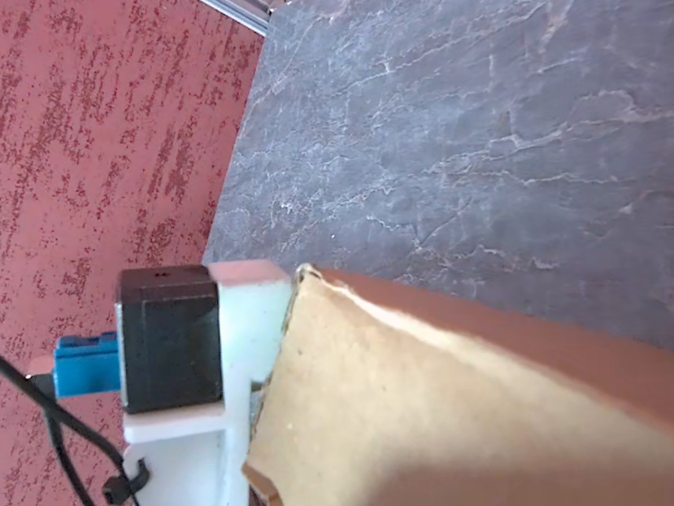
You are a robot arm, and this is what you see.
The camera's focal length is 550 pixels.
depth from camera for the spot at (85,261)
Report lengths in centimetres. 59.8 cm
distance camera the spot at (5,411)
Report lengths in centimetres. 56.8 cm
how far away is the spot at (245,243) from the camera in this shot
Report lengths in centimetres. 53.1 cm
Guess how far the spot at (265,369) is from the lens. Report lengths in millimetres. 141 mm
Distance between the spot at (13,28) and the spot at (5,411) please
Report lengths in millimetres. 369 mm
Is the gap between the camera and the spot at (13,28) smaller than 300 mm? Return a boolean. false
